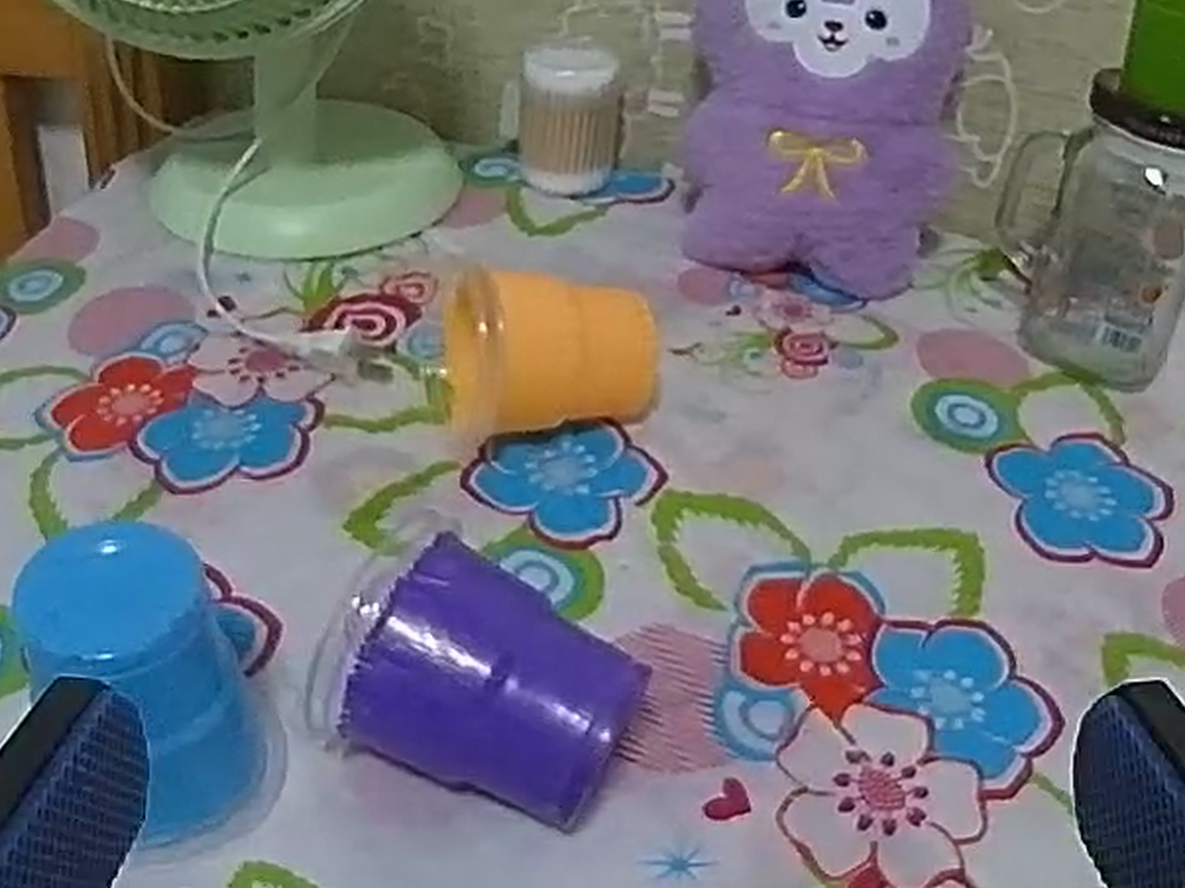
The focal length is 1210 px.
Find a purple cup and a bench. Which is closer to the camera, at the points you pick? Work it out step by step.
Purple cup: pixel (492, 706), depth: about 31.4 cm
Bench: pixel (1170, 509), depth: about 48.5 cm
Compare the depths: 31.4 < 48.5
Answer: purple cup
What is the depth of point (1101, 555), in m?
0.457
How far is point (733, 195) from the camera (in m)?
0.606
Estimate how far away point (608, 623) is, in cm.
41.2
